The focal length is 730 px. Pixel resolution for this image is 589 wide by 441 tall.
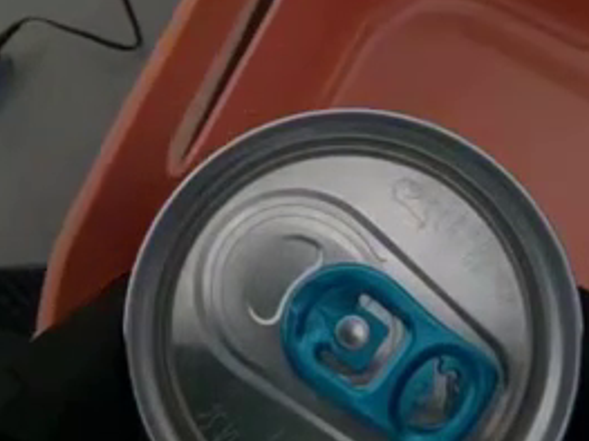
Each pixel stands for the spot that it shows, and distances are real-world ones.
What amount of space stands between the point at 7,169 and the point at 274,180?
106.2cm

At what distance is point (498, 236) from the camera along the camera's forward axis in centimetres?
8.9

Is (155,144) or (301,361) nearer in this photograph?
(301,361)

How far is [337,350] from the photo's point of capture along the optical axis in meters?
0.085

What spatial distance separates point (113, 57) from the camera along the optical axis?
106.6cm

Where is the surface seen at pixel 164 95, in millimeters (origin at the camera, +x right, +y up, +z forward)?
(-22, 21, 121)

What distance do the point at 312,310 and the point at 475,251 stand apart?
0.068 ft

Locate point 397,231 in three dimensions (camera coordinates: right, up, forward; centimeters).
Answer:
(1.2, -0.1, 8.8)

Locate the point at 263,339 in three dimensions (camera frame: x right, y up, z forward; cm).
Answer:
(-0.4, -1.4, 8.6)

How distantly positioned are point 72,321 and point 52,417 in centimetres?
2.3

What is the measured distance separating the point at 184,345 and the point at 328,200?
0.024m

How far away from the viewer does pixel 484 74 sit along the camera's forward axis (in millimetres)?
230

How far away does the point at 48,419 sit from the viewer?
63 millimetres

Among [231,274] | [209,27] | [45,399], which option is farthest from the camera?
[209,27]

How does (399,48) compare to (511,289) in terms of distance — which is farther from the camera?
(399,48)

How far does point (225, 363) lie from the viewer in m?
0.085

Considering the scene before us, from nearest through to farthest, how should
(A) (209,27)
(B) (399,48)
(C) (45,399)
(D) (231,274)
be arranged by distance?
(C) (45,399)
(D) (231,274)
(A) (209,27)
(B) (399,48)

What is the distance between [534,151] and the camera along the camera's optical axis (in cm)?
22.7

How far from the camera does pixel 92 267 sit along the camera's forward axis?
0.125 meters

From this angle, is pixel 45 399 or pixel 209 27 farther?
pixel 209 27

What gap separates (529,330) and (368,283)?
0.020m

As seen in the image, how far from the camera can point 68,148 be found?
1.060m

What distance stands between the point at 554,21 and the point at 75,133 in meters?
0.935
